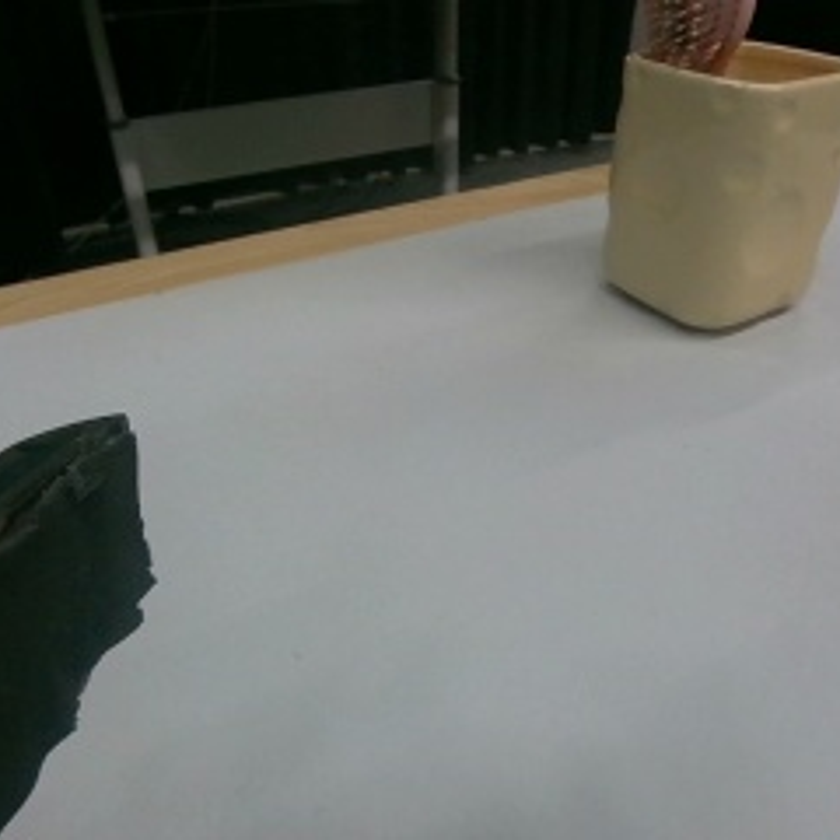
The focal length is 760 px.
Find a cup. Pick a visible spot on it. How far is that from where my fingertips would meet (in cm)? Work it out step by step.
Where the fingertips would meet: pixel (509, 471), depth ≈ 11.4 cm
Cup: pixel (733, 180), depth ≈ 30.8 cm
Ahead = object depth − fingertip depth = 30.8 − 11.4 = 19.4 cm
Right of the fingertips ≈ 10.8 cm
Down from the fingertips ≈ -10.5 cm
Straight-line distance = √(ahead² + right² + down²) = √(19.4² + 10.8² + (-10.5)²) = 24.6 cm
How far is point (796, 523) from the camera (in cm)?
25.3
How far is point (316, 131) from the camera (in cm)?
173.8
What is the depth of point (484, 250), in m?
0.438
